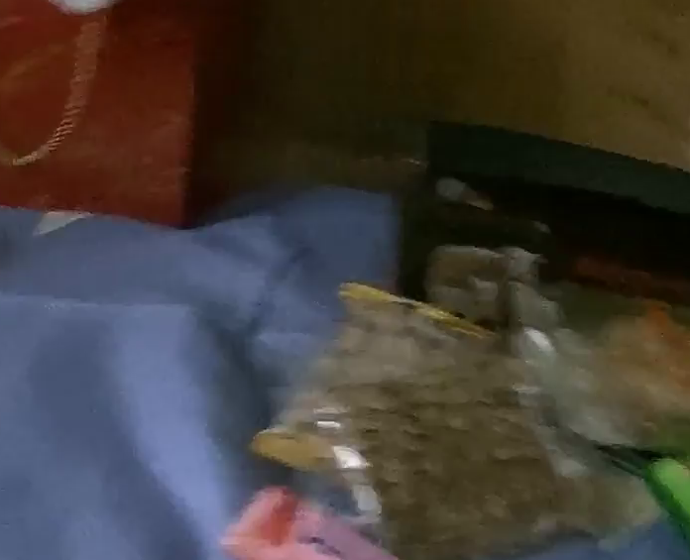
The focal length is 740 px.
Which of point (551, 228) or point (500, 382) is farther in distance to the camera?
point (551, 228)

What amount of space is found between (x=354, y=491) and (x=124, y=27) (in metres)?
0.298

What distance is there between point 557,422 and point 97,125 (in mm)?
306

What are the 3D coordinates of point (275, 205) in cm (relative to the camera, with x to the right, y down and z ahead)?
(-4.5, -4.9, 48.0)

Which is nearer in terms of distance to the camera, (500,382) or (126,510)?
(126,510)

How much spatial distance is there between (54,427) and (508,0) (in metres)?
0.406

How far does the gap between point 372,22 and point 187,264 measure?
22.9 centimetres

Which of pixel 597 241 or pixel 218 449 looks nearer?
pixel 218 449

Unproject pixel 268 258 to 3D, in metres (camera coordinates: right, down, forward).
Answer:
(-0.041, -0.012, 0.398)

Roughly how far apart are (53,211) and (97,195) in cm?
3.1

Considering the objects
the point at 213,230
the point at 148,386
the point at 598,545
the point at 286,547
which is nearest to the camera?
the point at 286,547

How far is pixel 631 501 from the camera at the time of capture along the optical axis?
0.225 m

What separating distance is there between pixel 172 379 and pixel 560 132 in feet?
1.194

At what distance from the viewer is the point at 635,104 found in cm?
51.0

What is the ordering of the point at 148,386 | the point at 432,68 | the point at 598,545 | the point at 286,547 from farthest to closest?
the point at 432,68 → the point at 148,386 → the point at 598,545 → the point at 286,547

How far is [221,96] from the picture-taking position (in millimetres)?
478

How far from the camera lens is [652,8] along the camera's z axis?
0.479 meters

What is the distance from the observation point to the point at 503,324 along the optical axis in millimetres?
318

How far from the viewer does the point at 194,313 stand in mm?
334

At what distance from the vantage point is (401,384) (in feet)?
0.804

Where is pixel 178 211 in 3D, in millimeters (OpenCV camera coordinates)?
(-97, -42, 430)

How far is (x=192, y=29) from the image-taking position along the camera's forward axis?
39.9cm

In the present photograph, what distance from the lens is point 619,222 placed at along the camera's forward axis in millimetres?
297
